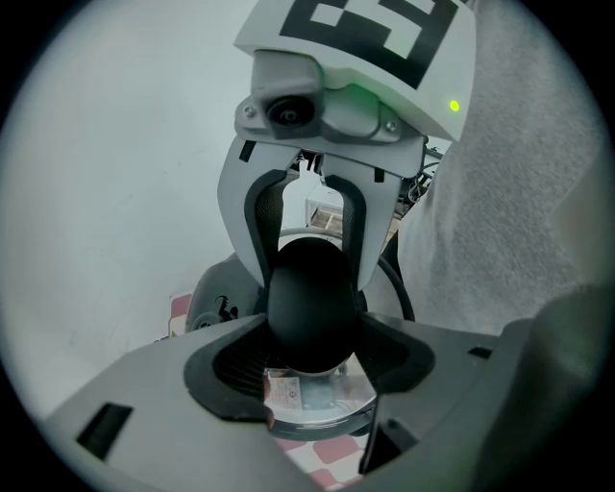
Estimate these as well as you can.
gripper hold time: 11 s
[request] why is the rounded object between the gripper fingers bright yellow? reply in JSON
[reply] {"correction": "The rounded object between the fingers is black, not bright yellow."}
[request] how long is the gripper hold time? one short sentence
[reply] The gripper hold time is 11 s.
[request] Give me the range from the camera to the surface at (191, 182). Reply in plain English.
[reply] 328 millimeters.
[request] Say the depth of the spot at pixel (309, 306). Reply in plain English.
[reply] 86 millimeters.
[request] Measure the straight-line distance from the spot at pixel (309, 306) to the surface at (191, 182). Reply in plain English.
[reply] 461 millimeters or so.
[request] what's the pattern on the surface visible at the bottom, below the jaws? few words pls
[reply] red and white checks
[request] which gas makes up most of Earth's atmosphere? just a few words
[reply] nitrogen gas
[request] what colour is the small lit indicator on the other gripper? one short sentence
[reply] The indicator light is green.
